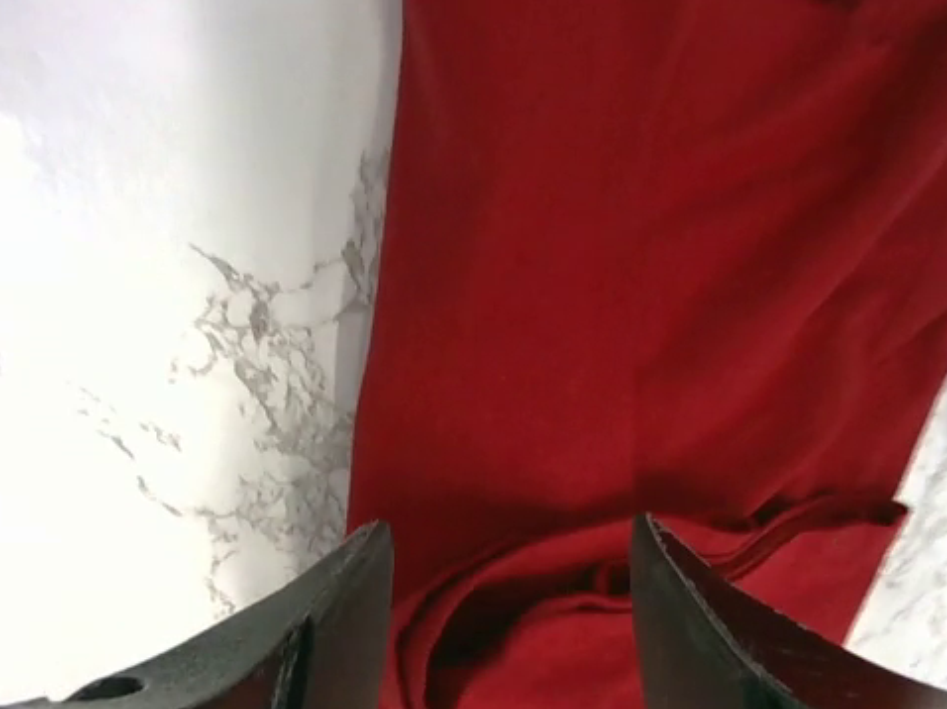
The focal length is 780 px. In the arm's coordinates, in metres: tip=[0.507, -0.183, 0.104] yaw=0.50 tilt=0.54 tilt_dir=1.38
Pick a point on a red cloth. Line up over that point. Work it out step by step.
Red cloth: at (710, 199)
Where the gripper would land: (419, 399)
Offset right in the picture ≈ 0.085 m
Offset up in the picture ≈ 0.045 m
Picture right, in the arm's axes = (cos(yaw), sin(yaw)) = (cos(0.50), sin(0.50)) = (0.878, 0.479)
Picture up, in the arm's axes = (-sin(yaw), cos(yaw)) = (-0.479, 0.878)
Move = offset right × picture right + offset up × picture up = 0.085 × (0.878, 0.479) + 0.045 × (-0.479, 0.878) = (0.053, 0.080) m
New position = tip + move = (0.507, -0.183) + (0.053, 0.080) = (0.560, -0.103) m
Length of the move = √(0.053² + 0.080²) = 0.096 m
Lined up to begin with (within 0.02 m)? 0.096 ≥ 0.02, so no
